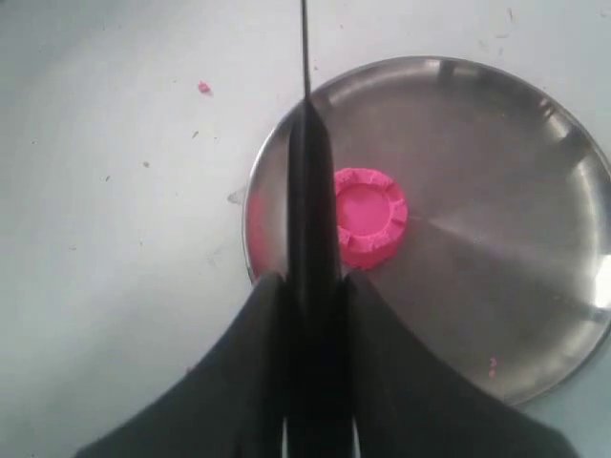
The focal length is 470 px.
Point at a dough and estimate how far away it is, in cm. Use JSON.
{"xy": [368, 217], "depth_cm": 33.5}
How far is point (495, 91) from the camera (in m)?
0.391
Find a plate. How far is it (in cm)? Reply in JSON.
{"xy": [496, 239], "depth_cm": 34.6}
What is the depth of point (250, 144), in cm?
39.8
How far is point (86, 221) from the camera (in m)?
0.380
